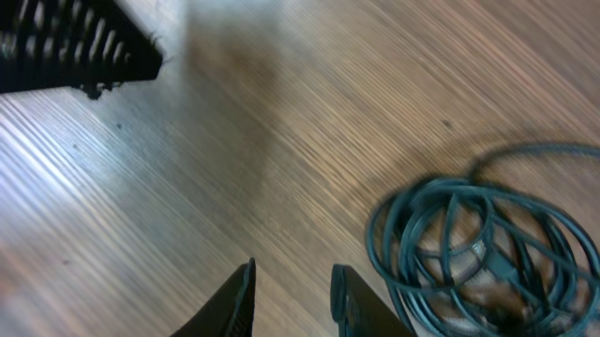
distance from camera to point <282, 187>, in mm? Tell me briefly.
Looking through the camera, point <282, 187> is about 216 millimeters away.

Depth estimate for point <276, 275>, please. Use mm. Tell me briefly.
Point <276, 275> appears at a camera distance of 221 millimeters.

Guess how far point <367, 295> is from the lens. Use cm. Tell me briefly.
In camera coordinates, point <367, 295> has a depth of 7 centimeters.

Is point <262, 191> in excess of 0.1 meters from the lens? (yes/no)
yes

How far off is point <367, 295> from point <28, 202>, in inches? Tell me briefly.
The Euclidean distance from point <28, 202> to point <367, 295> measures 11 inches.

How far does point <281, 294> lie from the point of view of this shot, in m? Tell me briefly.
The range from the camera to point <281, 294> is 0.22 meters.

